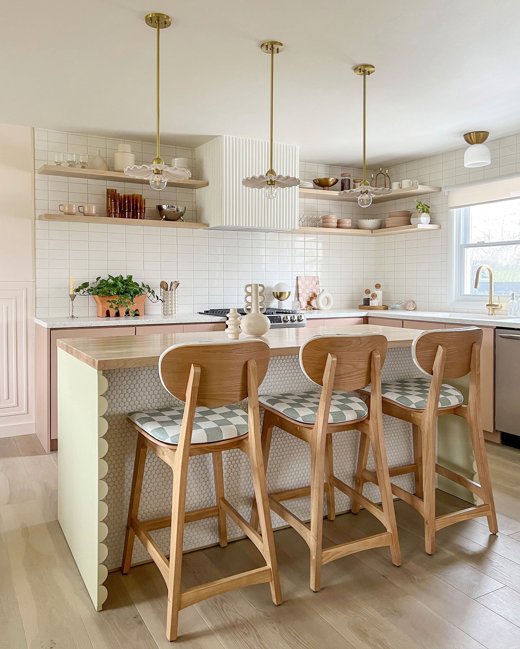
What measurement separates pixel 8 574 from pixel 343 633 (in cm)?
133

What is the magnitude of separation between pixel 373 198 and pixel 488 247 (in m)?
1.49

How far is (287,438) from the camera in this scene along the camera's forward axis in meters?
2.45

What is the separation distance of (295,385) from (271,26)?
1.73 metres

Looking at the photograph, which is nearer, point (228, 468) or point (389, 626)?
point (389, 626)

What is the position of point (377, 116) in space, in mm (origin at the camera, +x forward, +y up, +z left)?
(3797, 1519, -859)

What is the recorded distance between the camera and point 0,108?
361 centimetres

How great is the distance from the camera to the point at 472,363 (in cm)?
234

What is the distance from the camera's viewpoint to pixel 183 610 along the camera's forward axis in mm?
1836

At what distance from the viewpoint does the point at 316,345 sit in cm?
189

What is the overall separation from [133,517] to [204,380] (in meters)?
0.73

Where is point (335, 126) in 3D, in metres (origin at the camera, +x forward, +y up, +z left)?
(4.07, 1.55, -0.59)

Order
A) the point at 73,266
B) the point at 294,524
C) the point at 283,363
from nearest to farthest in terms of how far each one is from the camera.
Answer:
the point at 294,524, the point at 283,363, the point at 73,266

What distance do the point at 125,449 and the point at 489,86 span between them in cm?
302

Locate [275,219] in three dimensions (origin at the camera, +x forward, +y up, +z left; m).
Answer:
(4.64, 0.94, -0.14)

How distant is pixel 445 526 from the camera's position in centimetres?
228

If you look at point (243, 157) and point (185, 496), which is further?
point (243, 157)

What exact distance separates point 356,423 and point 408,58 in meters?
2.04

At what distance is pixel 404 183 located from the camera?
16.3ft

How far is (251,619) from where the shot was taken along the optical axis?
1.78 m

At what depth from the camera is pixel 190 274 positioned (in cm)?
470

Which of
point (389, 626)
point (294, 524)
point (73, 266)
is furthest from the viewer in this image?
point (73, 266)

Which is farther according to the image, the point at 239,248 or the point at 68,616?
the point at 239,248
